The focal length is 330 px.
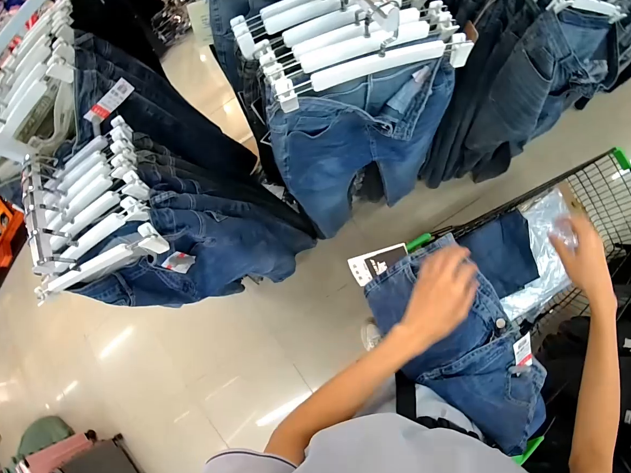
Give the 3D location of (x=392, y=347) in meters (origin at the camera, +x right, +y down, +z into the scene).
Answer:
(0.107, 0.156, 0.440)

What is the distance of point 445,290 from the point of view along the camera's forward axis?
0.43 meters

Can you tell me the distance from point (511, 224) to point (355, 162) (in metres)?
0.60

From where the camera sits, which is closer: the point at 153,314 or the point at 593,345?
the point at 593,345

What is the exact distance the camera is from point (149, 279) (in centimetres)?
66.4

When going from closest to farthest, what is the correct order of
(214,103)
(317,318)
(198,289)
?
1. (198,289)
2. (317,318)
3. (214,103)

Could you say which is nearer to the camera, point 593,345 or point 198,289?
point 593,345

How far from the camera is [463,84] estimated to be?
79.3 cm

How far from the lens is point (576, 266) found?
0.36 m

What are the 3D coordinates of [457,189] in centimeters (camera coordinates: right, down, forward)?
(71.1, -25.1, 156.0)

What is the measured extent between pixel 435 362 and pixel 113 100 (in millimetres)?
713

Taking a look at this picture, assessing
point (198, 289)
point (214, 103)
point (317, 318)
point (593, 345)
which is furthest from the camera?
point (214, 103)

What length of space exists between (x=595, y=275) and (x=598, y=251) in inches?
1.47

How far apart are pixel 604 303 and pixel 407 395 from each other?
33.6 centimetres

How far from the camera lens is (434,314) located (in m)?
0.43

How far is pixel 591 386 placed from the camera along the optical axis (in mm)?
304

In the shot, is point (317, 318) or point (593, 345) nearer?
point (593, 345)

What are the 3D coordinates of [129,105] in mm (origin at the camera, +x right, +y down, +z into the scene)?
(-345, -242, 502)

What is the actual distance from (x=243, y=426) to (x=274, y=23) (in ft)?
5.61

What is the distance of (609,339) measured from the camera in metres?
0.30

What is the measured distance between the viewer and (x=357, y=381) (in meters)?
0.42

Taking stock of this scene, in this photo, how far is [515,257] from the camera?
942 mm

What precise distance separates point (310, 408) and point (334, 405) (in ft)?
0.11
